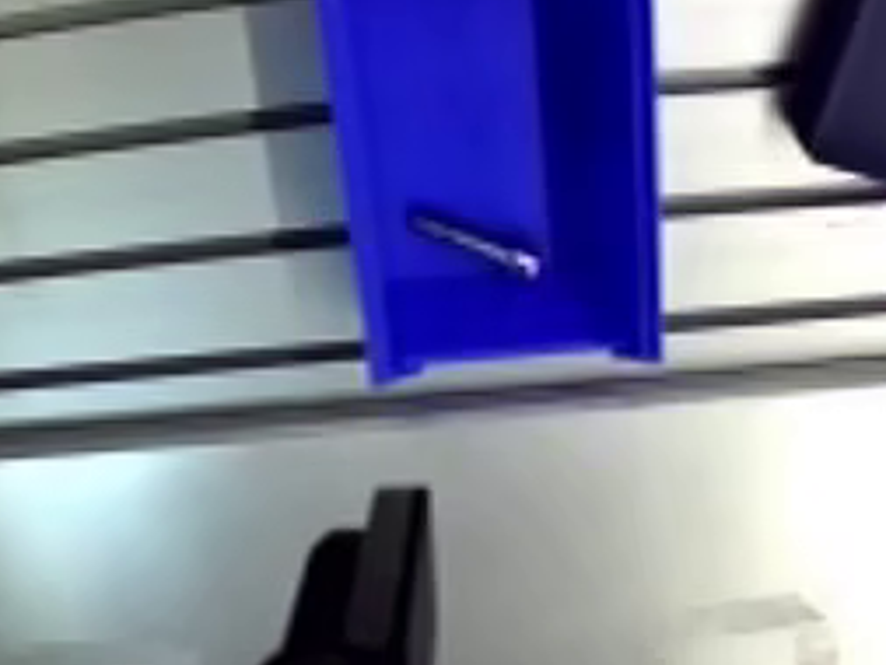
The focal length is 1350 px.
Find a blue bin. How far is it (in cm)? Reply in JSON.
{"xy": [635, 145], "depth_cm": 43.1}
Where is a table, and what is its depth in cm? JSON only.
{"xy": [99, 110], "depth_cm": 48.5}
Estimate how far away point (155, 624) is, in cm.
58.8
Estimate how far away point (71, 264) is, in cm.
52.4
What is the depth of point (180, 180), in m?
0.50
